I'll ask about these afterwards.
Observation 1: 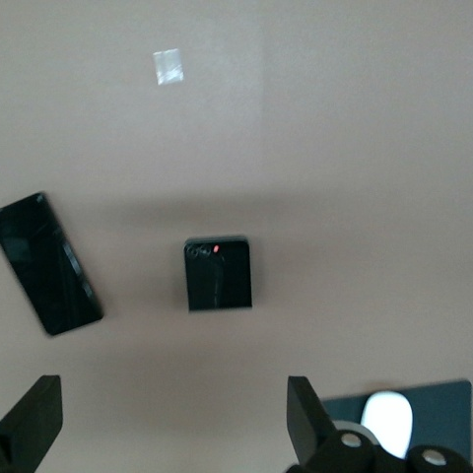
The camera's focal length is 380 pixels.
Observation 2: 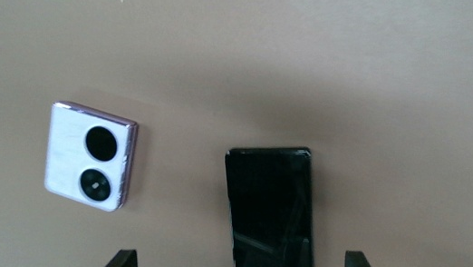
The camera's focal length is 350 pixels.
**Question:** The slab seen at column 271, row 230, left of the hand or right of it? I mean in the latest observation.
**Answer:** right

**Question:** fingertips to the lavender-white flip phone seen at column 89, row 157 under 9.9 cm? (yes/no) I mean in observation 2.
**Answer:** No.

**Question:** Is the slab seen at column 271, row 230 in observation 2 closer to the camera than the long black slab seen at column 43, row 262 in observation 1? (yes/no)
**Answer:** Yes.

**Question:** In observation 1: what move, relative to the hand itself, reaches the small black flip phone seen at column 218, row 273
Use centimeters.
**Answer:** right by 3.2, up by 0.5, forward by 25.3

